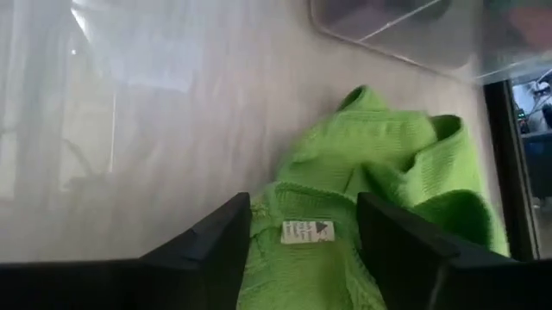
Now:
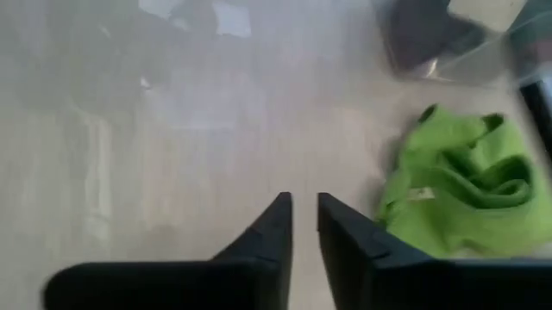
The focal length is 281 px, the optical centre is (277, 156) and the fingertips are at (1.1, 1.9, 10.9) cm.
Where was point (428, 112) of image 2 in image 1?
[353, 95]
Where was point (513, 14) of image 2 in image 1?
out of view
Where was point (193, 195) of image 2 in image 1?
out of view
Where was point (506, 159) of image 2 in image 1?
[454, 195]
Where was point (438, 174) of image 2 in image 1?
[343, 203]
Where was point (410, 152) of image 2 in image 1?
[300, 160]
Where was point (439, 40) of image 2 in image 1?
out of view
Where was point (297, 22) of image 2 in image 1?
out of view
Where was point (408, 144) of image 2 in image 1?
[301, 144]
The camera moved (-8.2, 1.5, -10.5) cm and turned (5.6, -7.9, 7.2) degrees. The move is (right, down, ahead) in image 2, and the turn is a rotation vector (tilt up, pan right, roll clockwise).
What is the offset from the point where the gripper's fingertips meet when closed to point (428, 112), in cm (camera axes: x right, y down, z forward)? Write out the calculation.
In image 1: (353, 95)
Lens distortion: small
Corrected for the turn = (353, 95) rotated by (-5.6, 7.9, -7.2) degrees = (388, 109)
Parallax in x = 388 - 428 = -40 px
Pixels from centre = 388 - 277 = 111 px
Depth = (focal length · move right - pixels from centre · move ahead) / parallax = (281 · (-8.2) - 111 · (-10.5)) / (-40) = (-2304.2 - (-1165.5)) / (-40) = -1138.7 / (-40) = 28.5 cm
Right of the camera = (x - centre x) · depth / focal length = (428 - 277) · 28.5 / 281 = 15.3 cm
Down from the camera = (y - centre y) · depth / focal length = (112 - 156) · 28.5 / 281 = -4.5 cm
Offset = (right, down, depth) - fingertips = (15.3, -4.5, 28.5) - (1.1, 1.9, 10.9) = (14.2, -6.4, 17.6) cm
Is that point where the fingertips would close? no
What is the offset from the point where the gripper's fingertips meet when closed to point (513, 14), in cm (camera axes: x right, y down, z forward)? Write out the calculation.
In image 1: out of view, so can't triangulate
Depth ≈ 21.3 cm
Right of the camera ≈ 18.1 cm
Down from the camera ≈ -10.9 cm
Offset = (right, down, depth) - fingertips = (18.1, -10.9, 21.3) - (1.1, 1.9, 10.9) = (17.0, -12.8, 10.4) cm
Is that point where the fingertips would close? no
